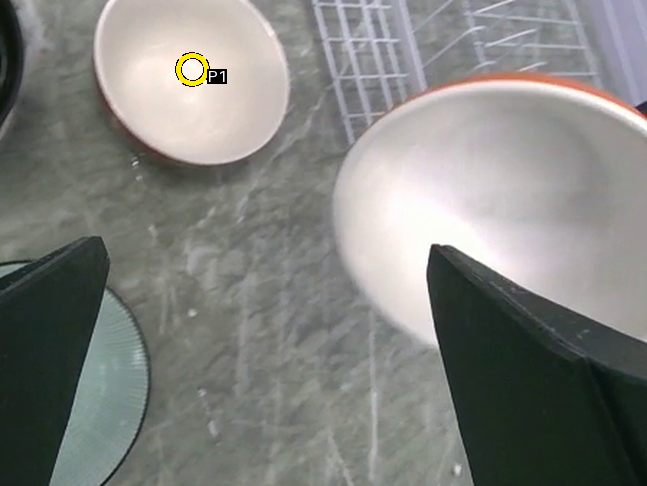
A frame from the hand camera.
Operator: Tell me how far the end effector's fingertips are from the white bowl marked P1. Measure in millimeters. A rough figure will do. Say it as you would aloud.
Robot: Two hundred forty-six millimetres.
